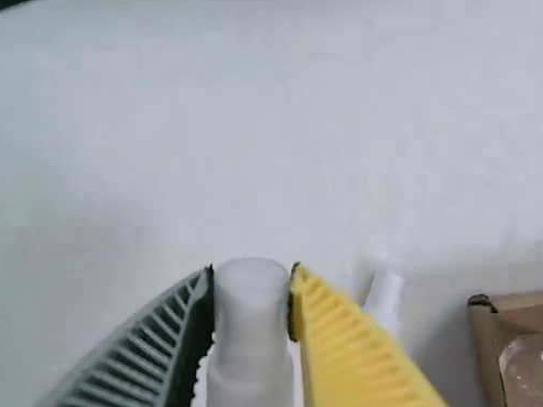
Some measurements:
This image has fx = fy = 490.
Compare the point at (344, 280) with the point at (156, 24): which one is closer to the camera?
Answer:
point at (344, 280)
Depth to the point at (469, 315), please. In m, please. No need to be exact.
Answer:
0.26
How far into the scene is the point at (345, 193), counting from the camera, in m? No need to be exact.
Answer:
0.28
